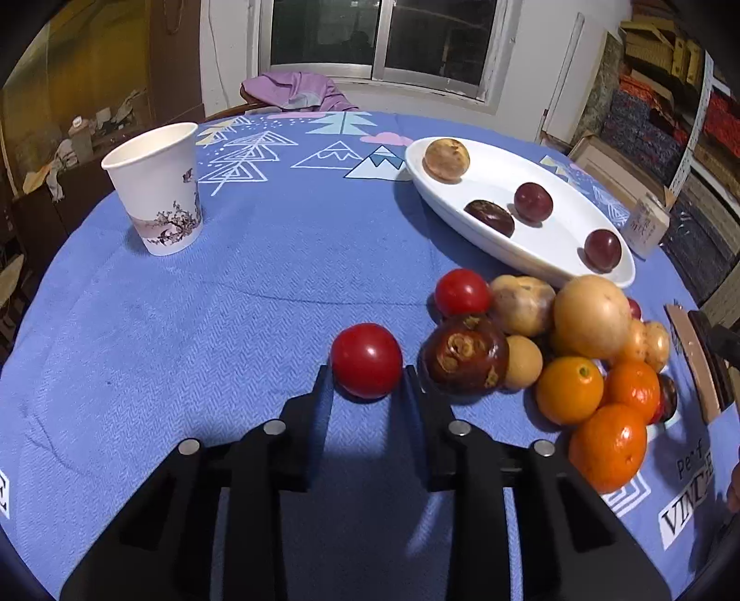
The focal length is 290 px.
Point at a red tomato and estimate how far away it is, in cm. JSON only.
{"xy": [366, 353], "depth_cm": 11.3}
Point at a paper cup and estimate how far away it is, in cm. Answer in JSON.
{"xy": [150, 169], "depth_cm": 11.8}
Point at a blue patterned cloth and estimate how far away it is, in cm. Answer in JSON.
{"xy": [137, 353], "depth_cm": 11.9}
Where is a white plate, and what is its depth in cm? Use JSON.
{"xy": [499, 182], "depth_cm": 28.9}
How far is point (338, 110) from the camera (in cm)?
75.9
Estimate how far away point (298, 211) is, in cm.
21.4
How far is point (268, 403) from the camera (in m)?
0.118
